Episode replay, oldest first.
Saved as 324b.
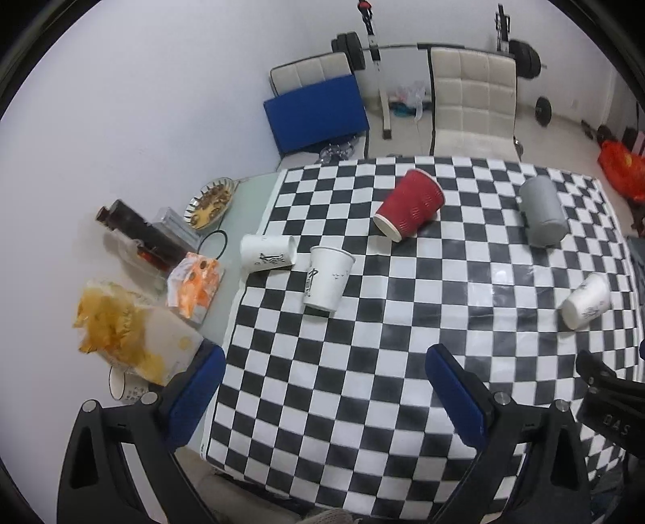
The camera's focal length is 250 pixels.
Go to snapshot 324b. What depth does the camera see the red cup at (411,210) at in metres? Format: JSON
{"answer_m": 0.377}
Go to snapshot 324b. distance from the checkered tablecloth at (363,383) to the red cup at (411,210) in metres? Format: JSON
{"answer_m": 0.283}
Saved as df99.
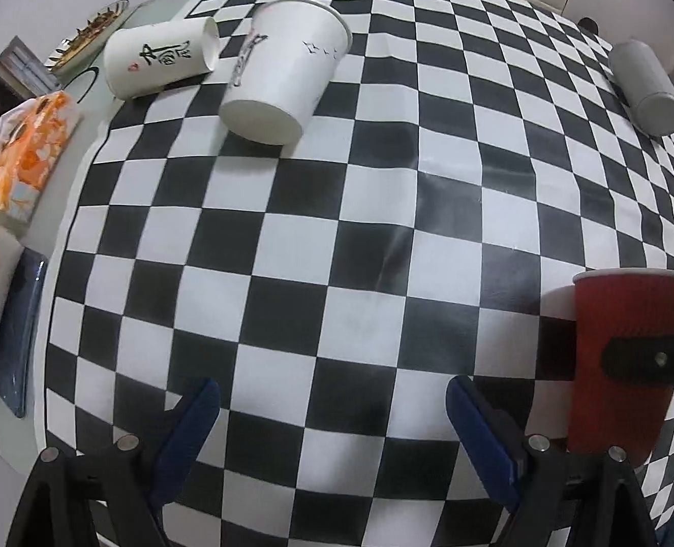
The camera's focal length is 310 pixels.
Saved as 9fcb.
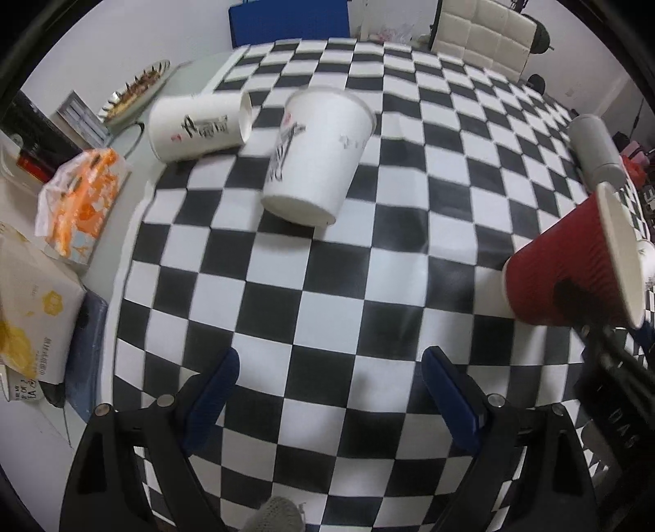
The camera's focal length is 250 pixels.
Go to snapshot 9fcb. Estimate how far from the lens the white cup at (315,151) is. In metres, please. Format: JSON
{"answer_m": 0.145}
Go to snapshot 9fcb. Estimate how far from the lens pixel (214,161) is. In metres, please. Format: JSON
{"answer_m": 0.218}
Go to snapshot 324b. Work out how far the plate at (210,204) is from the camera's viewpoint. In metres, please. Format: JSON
{"answer_m": 0.641}
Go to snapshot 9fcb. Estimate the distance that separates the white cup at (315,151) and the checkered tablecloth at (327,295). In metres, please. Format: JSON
{"answer_m": 0.100}
